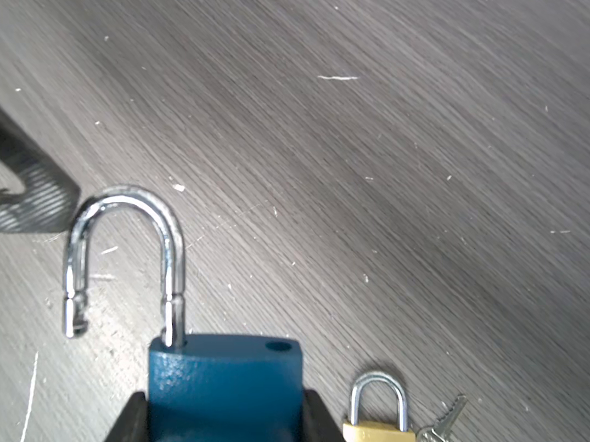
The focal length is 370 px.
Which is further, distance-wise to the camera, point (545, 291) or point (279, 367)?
point (545, 291)

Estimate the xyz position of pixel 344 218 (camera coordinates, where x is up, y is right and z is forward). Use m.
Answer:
(0.002, 0.026, 0.223)

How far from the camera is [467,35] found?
237mm

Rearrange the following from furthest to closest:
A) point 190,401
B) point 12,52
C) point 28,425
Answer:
point 12,52 > point 28,425 > point 190,401

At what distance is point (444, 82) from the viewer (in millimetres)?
233

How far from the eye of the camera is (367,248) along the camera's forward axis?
22.2 centimetres

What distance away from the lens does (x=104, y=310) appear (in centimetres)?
21.3

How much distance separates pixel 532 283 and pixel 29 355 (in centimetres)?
29.1

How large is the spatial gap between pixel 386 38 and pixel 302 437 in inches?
8.59

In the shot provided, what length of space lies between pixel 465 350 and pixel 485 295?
0.095ft

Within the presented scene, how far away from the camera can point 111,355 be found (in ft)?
0.691

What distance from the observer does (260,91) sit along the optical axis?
0.230 meters

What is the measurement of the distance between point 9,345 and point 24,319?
0.71 inches

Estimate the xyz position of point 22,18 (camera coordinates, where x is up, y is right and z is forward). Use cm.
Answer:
(14.1, -20.1, 23.2)

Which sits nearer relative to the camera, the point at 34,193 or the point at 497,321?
the point at 34,193

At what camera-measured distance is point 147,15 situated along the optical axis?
0.234m

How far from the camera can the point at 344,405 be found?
213mm

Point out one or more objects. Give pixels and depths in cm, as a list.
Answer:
- dark wood-grain table [461, 94]: 23.3 cm
